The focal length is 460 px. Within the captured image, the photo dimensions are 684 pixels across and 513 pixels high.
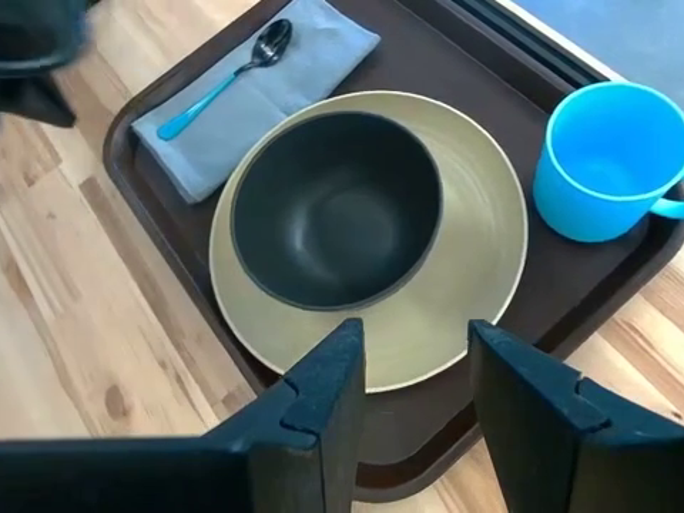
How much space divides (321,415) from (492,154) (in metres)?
0.333

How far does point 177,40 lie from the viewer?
1.759ft

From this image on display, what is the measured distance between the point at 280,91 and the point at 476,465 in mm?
372

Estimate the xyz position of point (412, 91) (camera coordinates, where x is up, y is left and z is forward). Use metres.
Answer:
(0.155, -0.067, 0.433)

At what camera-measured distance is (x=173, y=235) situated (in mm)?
434

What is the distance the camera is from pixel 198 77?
0.491 m

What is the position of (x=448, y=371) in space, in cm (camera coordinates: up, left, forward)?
(-8.6, -8.0, 34.1)

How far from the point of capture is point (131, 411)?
15.66 inches

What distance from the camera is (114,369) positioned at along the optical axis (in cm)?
41.5

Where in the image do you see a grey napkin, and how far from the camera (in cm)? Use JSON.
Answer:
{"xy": [291, 71], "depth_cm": 46.4}

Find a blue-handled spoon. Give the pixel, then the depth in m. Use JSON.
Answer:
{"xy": [215, 93], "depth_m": 0.475}

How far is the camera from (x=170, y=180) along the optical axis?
463 mm

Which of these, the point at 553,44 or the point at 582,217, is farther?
the point at 553,44

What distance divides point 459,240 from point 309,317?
0.440 ft

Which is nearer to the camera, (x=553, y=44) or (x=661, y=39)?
(x=553, y=44)

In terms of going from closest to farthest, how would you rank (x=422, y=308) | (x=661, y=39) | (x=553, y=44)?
(x=422, y=308)
(x=553, y=44)
(x=661, y=39)

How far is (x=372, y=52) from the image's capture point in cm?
46.0

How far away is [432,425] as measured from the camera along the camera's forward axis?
331mm

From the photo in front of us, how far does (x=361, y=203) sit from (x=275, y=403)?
1.033 feet
